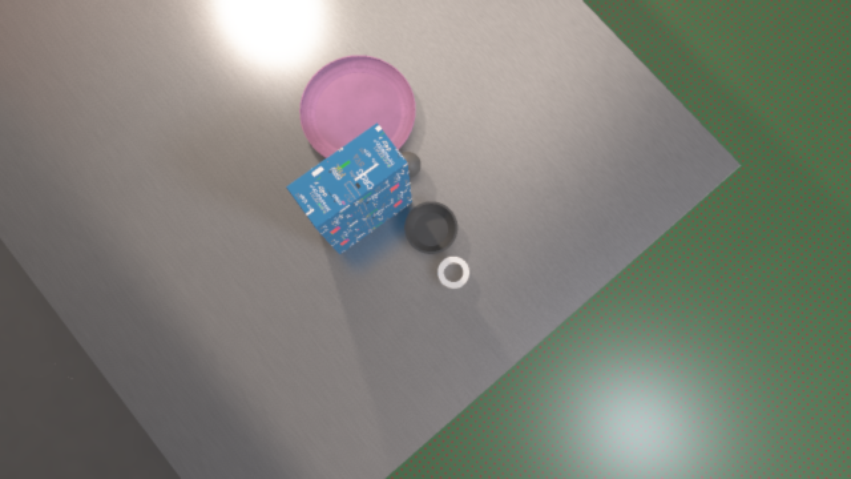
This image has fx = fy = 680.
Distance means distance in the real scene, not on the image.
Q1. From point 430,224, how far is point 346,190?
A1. 25.6 cm

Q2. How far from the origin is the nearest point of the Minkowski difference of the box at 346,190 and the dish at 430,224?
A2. 1.3 cm

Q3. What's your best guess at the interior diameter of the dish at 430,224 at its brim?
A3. 7.8 cm

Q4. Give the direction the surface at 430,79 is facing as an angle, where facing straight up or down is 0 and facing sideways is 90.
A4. 0°

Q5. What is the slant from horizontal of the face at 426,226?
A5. 0°

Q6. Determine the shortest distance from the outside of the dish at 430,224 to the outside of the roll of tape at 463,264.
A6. 1.2 cm

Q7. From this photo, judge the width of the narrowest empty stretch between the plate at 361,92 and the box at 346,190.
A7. 1.4 cm

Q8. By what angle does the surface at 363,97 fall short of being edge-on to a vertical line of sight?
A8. 90°

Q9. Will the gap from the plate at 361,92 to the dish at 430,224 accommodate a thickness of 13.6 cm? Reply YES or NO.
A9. NO

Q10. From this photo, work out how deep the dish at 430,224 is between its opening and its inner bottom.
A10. 1.6 cm

